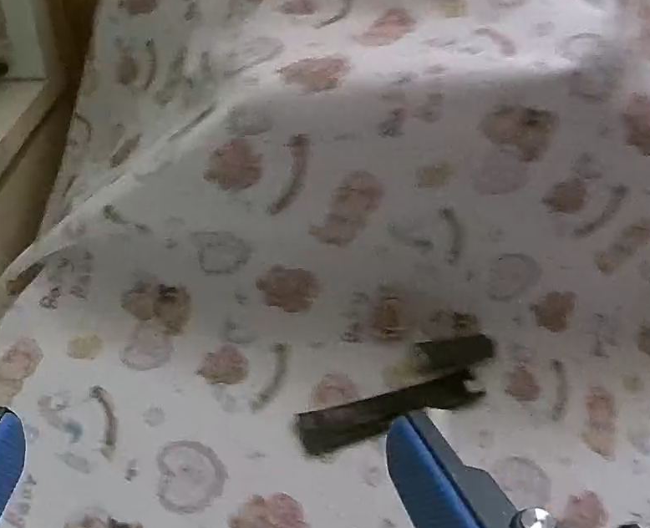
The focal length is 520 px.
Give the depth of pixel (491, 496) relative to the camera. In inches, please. It's roughly 3.3 inches from the lens.
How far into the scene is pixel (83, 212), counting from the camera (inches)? Its depth is about 9.3 inches.
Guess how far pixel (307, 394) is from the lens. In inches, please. Roughly 9.9 inches.
